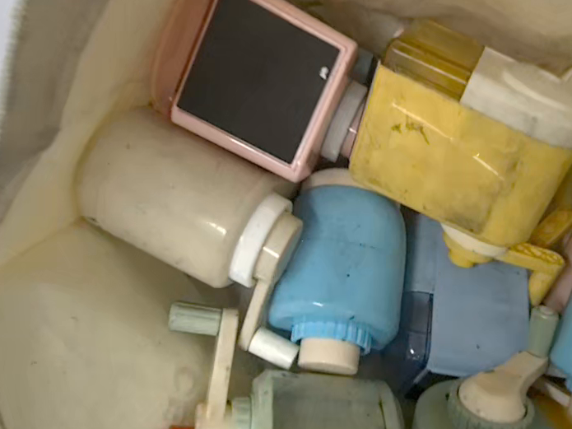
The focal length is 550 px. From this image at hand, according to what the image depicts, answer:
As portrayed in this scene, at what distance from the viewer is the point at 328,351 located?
23.0cm

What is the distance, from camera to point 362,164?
229 mm

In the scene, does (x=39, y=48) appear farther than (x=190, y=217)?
No

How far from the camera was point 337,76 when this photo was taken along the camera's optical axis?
0.20 meters

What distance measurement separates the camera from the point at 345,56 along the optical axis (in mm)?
204

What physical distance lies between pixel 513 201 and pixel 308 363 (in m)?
0.11

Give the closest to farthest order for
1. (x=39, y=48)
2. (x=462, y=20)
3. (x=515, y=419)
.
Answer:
1. (x=39, y=48)
2. (x=515, y=419)
3. (x=462, y=20)

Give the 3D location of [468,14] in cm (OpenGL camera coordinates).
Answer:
(7.8, 7.9, -22.7)

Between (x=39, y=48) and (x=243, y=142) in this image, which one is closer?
(x=39, y=48)

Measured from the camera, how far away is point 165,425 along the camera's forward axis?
224 mm

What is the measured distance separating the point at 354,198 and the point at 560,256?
10.5 cm

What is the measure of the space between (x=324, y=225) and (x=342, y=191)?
0.02 m

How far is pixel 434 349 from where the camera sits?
0.787 feet

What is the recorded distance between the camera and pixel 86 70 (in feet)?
0.51

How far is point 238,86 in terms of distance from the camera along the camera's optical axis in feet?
0.69

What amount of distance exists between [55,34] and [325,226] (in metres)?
0.13

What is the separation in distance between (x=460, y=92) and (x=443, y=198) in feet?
0.13

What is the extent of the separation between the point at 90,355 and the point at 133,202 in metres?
0.05

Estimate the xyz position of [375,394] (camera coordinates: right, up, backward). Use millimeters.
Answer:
(38, -70, -226)

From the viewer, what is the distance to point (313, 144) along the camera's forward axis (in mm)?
210

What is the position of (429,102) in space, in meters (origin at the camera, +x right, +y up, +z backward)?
(0.056, 0.041, -0.209)

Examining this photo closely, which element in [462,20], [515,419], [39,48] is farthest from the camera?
[462,20]

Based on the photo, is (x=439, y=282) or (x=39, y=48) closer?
(x=39, y=48)
